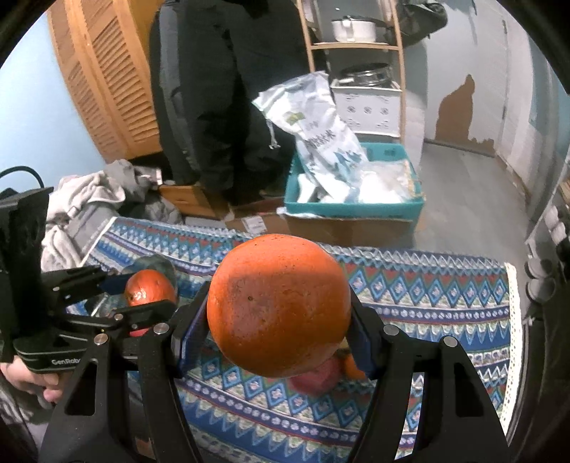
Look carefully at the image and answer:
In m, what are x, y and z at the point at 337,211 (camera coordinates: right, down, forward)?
(0.146, -0.045, 0.509)

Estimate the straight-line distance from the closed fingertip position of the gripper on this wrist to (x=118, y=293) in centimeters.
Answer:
15.5

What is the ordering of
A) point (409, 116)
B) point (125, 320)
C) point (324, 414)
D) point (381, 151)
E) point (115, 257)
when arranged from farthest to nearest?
point (409, 116)
point (381, 151)
point (115, 257)
point (324, 414)
point (125, 320)

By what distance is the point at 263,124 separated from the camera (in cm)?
59.3

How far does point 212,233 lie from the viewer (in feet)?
1.59

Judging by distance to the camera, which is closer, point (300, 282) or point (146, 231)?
point (300, 282)

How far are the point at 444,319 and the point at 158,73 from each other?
94.5cm

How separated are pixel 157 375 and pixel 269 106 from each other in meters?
0.54

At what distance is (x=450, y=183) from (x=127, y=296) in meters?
1.38

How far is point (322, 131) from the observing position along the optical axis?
0.55m

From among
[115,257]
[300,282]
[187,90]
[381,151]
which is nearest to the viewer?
[300,282]

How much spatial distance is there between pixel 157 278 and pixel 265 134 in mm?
562

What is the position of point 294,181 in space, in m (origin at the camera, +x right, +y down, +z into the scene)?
(0.053, -0.139, 0.611)

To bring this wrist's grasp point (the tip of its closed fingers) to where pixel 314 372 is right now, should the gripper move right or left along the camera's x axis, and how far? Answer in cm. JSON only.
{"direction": "right", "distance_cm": 4.7}

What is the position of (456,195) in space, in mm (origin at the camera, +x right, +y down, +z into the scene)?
(959, -186, 861)

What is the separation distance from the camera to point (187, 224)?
1134mm

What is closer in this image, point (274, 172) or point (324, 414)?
point (324, 414)

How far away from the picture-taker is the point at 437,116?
1041 millimetres

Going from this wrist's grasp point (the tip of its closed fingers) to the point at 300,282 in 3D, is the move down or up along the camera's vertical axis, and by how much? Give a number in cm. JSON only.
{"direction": "up", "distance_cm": 1.8}

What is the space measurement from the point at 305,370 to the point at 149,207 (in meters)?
1.13

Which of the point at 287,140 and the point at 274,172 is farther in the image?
the point at 274,172

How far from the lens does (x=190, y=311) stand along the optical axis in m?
0.09

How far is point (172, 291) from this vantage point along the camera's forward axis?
16.5cm

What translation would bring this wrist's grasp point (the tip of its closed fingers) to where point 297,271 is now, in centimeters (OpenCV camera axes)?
(0.7, -2.2, -5.2)

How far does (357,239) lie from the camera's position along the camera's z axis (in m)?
0.57

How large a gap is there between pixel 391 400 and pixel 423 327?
0.32 metres

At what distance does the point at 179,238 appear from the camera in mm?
508
